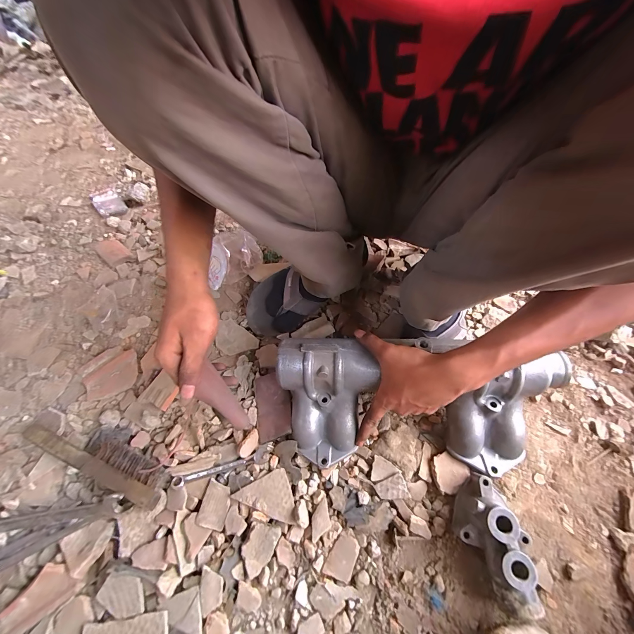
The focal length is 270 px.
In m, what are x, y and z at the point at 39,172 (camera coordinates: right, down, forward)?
(-0.855, -0.446, 0.829)

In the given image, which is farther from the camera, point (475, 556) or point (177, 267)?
point (475, 556)

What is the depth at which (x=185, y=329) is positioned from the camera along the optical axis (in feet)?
0.853

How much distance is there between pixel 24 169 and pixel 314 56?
1182 millimetres

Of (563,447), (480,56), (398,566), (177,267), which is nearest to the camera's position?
(480,56)

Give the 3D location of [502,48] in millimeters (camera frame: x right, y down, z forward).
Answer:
(102, -148, 149)

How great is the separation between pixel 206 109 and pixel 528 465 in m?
0.521

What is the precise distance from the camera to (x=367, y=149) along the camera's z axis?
10.56 inches

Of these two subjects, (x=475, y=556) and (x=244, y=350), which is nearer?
(x=475, y=556)

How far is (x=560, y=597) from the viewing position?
0.973ft

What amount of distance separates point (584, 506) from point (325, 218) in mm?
483

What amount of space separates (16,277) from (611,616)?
108.3 centimetres

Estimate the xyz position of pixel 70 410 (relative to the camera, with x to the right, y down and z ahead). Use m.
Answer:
(-0.394, 0.149, 0.429)

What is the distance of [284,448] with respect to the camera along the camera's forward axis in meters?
0.378

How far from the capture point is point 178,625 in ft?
0.962

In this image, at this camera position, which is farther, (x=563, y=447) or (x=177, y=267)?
(x=563, y=447)

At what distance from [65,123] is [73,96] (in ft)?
0.865

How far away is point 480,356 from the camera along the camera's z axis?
27.4 cm

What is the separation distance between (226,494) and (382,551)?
0.682 feet

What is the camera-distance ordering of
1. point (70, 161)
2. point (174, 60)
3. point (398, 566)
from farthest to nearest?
1. point (70, 161)
2. point (398, 566)
3. point (174, 60)

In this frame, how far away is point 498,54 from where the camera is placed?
6.02 inches

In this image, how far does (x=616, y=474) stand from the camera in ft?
1.157

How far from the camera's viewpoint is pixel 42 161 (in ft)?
2.879
